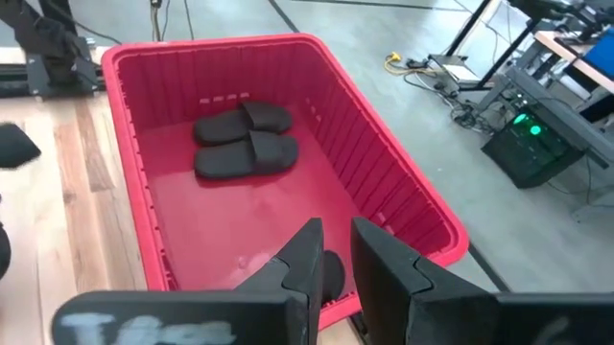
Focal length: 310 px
Checking: how far is pixel (299, 111) from my camera right now in millimeters? A rough figure will do.
835
Checking: how far is pixel (549, 192) from my camera right now in millimeters? A rough figure will do.
2669
distance camera pixel (170, 245)
Measure in millimeters. A rough figure will do.
565
Can you measure pixel (549, 192) to pixel (170, 245) in millimeters? A rough figure will do.
3141
